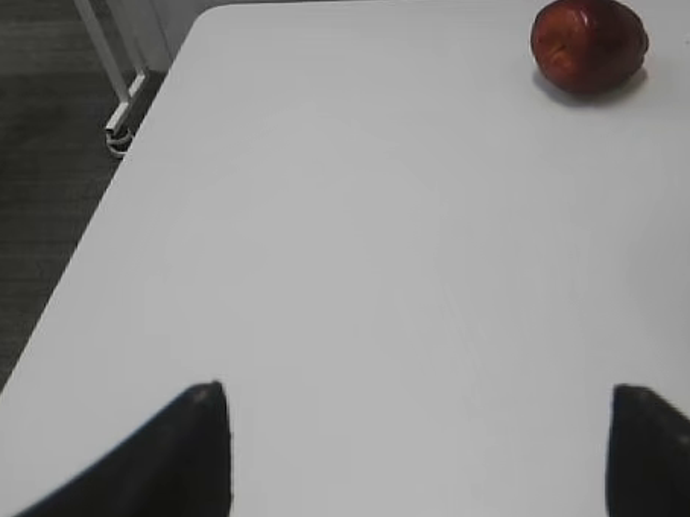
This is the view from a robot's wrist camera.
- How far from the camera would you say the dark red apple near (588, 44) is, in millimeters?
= 516
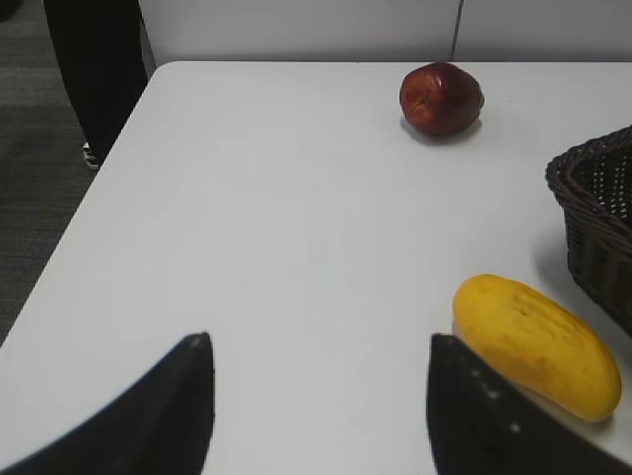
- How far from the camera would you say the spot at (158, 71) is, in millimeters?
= 687
